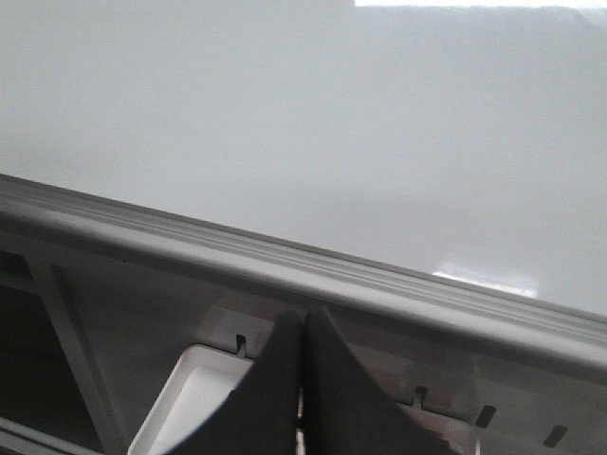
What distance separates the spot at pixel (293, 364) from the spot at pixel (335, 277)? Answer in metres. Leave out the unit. 0.114
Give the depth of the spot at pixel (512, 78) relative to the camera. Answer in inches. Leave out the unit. 7.6
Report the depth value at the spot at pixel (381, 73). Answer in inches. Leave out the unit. 8.0
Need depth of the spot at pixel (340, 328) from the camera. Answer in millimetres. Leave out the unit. 216
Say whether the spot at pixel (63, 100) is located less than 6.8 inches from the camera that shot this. no
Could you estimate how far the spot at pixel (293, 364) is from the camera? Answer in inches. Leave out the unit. 3.4
